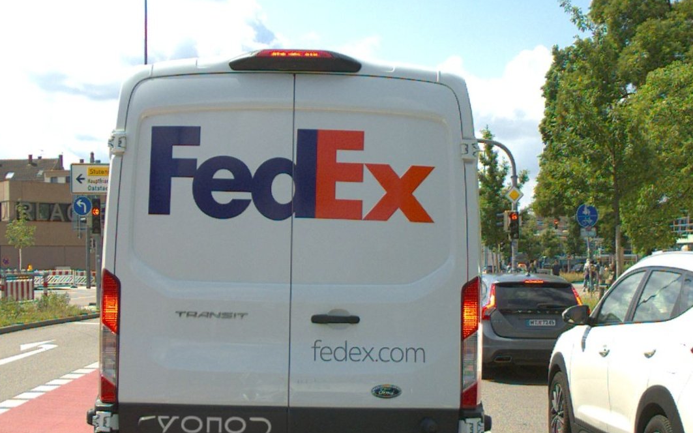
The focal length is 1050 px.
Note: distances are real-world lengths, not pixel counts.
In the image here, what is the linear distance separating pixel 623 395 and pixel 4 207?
3055 inches

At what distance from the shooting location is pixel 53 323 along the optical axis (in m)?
25.0

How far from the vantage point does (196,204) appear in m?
5.21

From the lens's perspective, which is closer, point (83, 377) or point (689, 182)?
point (83, 377)

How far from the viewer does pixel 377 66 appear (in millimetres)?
5302

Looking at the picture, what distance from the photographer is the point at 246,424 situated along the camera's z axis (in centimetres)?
505

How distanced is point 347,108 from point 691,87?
89.8 ft

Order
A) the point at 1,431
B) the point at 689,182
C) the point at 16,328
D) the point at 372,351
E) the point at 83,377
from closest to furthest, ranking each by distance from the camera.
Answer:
the point at 372,351 < the point at 1,431 < the point at 83,377 < the point at 16,328 < the point at 689,182

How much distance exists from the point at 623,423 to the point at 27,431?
546 cm

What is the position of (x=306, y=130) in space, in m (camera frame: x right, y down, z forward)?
(-0.20, -0.41, 5.23)

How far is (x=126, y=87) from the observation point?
208 inches

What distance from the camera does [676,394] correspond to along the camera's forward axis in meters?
6.03

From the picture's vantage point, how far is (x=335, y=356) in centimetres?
507

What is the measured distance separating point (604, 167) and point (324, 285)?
15936 millimetres

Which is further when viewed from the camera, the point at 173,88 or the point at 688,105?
the point at 688,105

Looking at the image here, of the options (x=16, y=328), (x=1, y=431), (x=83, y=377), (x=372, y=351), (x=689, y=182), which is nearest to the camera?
(x=372, y=351)

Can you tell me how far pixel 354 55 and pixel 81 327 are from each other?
20716 millimetres

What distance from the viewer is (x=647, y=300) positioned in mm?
7396

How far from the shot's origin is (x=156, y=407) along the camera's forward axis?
507cm

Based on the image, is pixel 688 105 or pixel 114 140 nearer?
pixel 114 140

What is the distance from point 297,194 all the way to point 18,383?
919 centimetres

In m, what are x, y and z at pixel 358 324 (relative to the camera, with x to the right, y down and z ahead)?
(0.06, 0.50, 5.12)

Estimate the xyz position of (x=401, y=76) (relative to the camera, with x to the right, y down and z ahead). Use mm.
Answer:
(272, -664, 5310)
